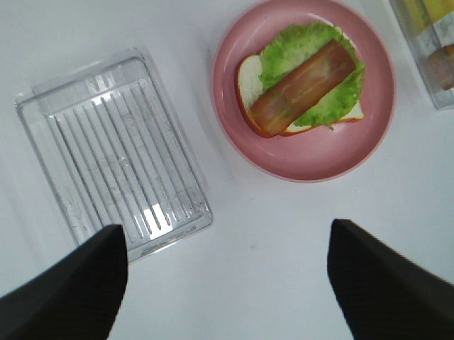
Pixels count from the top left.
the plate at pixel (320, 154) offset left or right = 116 millimeters to the right
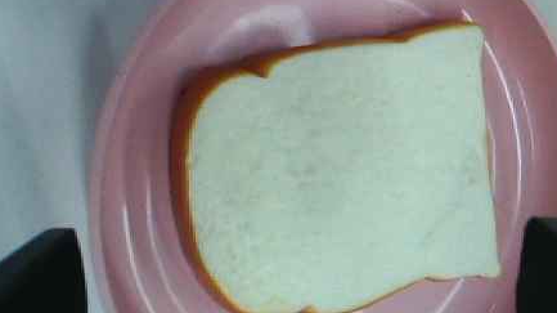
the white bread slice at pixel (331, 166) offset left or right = 13 millimeters to the right
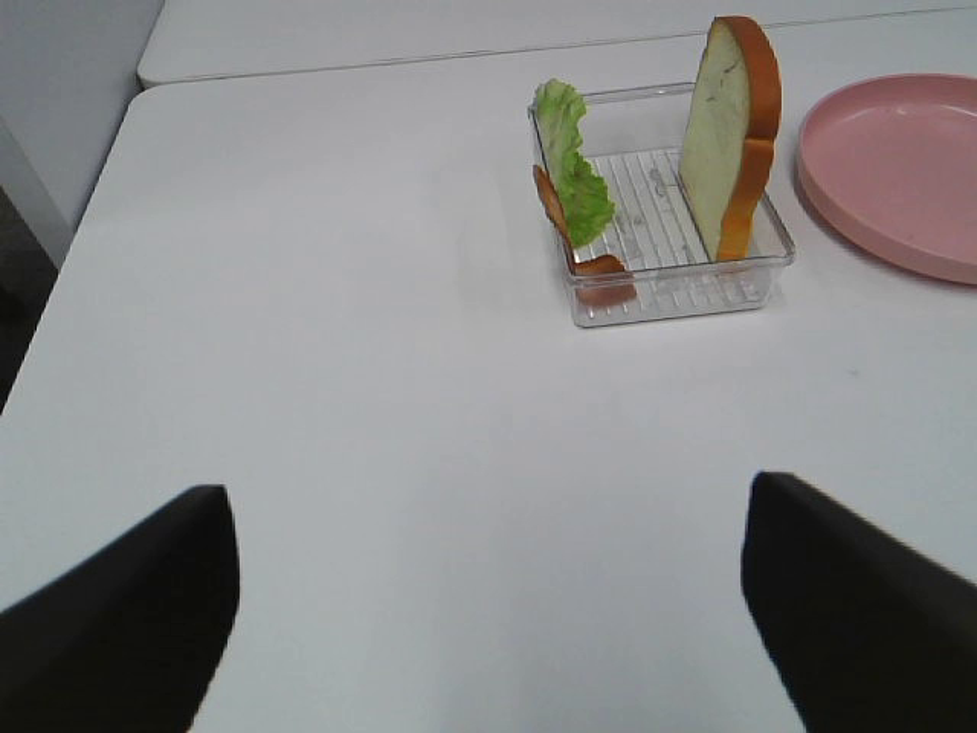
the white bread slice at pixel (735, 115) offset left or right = 149 millimeters to the right
